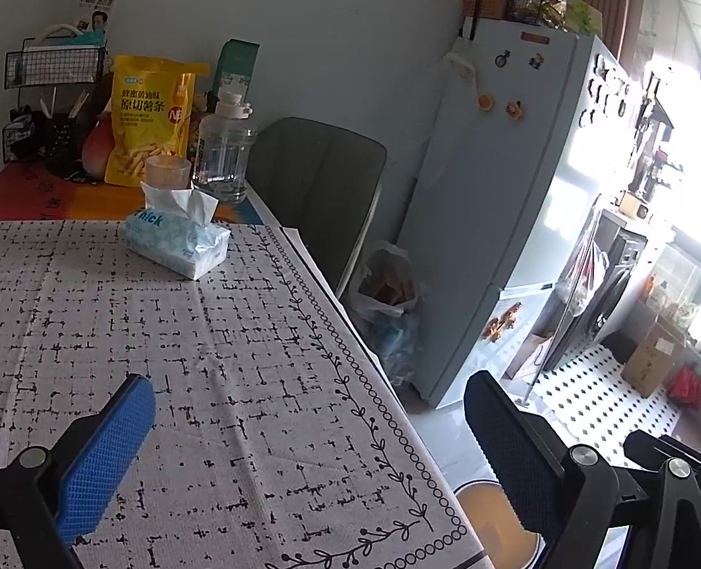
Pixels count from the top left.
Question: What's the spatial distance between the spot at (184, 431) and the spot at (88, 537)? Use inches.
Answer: It comes to 5.4 in.

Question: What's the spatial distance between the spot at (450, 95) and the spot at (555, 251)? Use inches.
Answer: It comes to 26.3 in.

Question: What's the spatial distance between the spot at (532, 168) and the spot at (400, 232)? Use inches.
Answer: It comes to 24.7 in.

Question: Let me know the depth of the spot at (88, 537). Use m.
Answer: 0.193 m or so.

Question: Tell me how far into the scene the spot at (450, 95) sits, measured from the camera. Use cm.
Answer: The camera is 124.3 cm from the spot at (450, 95).

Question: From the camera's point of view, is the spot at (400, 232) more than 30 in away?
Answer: Yes.

